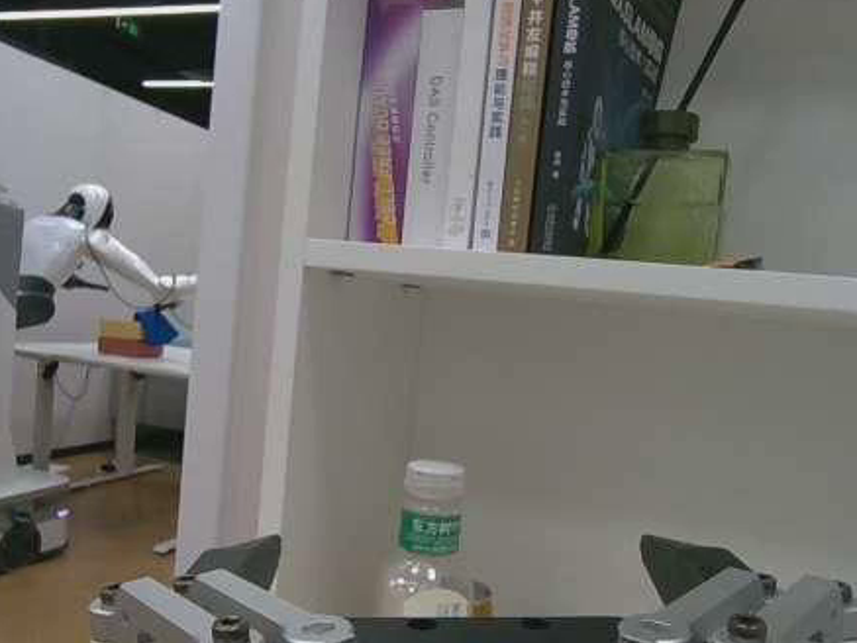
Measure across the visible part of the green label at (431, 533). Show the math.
Physical size: about 3.8 cm
Edges: (401, 531), (460, 535)
Size in pixels = sqrt((460 - 401)^2 + (535 - 531)^2) = 59 px
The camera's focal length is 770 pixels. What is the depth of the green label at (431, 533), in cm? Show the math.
Depth = focal length * physical size / size in pixels = 770 * 3.8 / 59 = 49.6 cm
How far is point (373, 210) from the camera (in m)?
0.545
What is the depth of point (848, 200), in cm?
60.1
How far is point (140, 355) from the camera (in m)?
3.325
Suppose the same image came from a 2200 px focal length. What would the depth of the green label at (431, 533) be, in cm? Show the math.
Depth = focal length * physical size / size in pixels = 2200 * 3.8 / 59 = 141.7 cm
